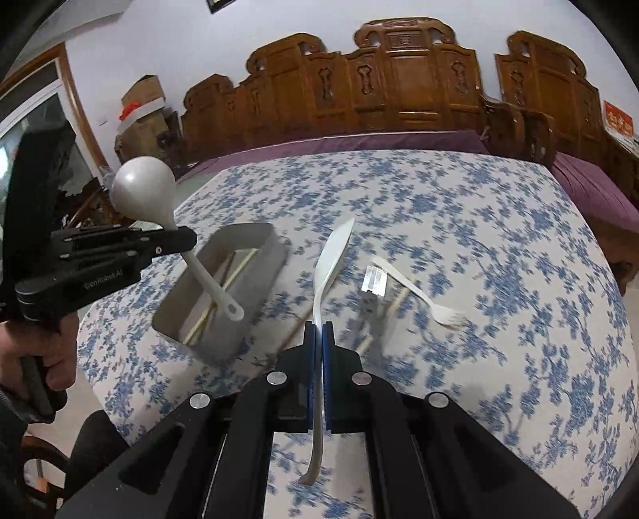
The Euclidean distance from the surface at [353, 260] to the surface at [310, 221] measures 5.3 in.
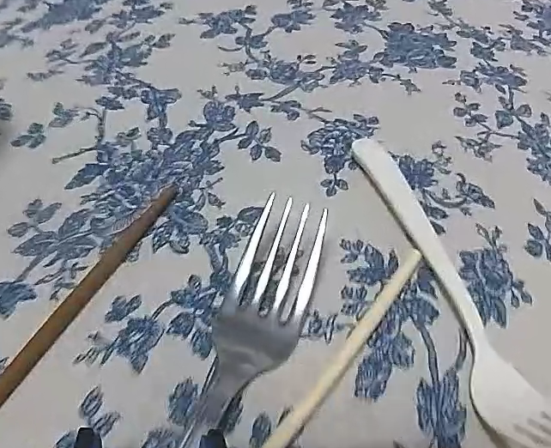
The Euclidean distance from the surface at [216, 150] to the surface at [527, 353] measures 5.8 in.
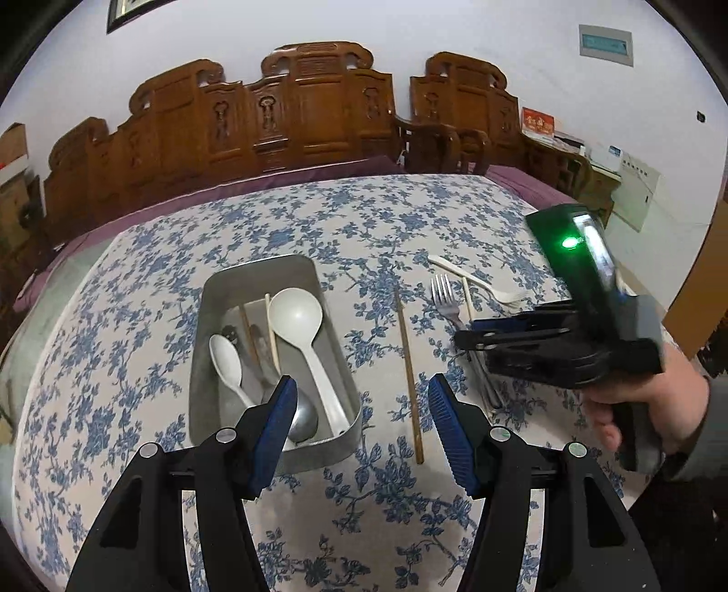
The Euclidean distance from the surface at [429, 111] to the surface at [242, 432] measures 60.9 in.
